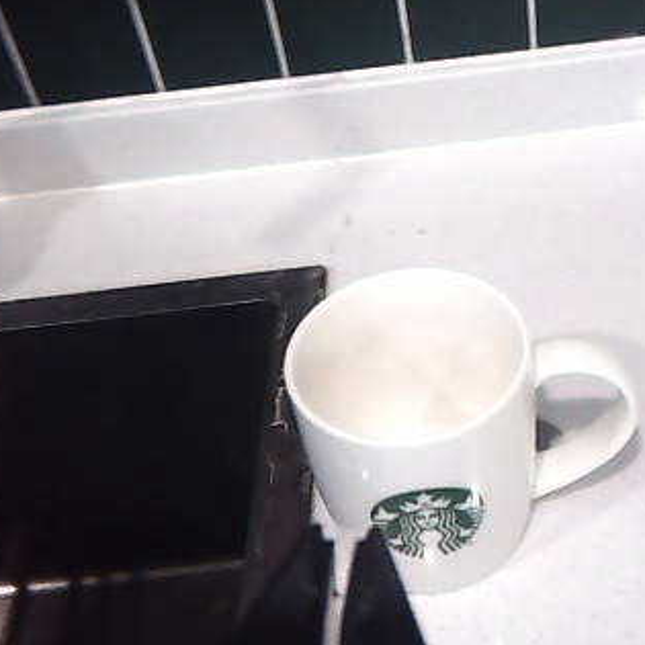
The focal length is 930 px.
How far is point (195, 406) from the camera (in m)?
0.516
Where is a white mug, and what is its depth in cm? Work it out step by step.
Position in the image: (416, 369)
Edges: (334, 294), (531, 499)
Span in pixels = √((531 − 334)² + (499 − 294)²) = 284 px
Real span ≈ 10.6 cm
Depth = focal length × real span ÷ span in pixels = 930 × 10.6 ÷ 284 = 34.7 cm
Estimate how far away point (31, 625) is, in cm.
51.4
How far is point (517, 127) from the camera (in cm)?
58.8
